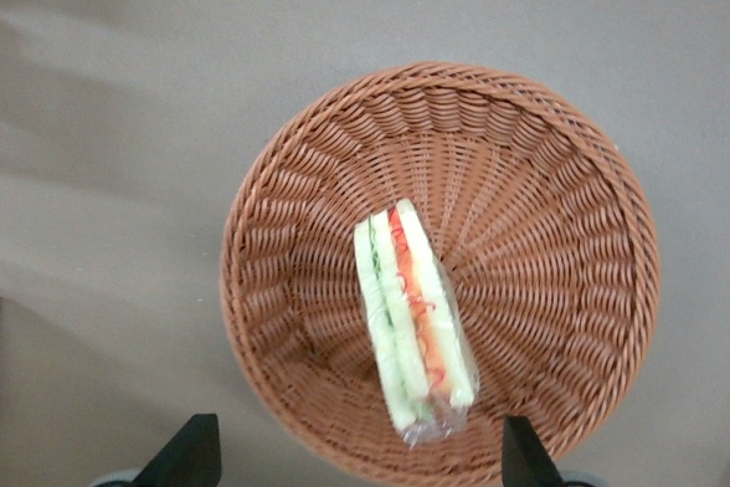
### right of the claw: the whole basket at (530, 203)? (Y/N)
Y

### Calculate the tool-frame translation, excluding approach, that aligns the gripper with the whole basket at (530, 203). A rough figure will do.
11 centimetres right / 7 centimetres up

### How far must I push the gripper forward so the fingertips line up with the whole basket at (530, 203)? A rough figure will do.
20 centimetres

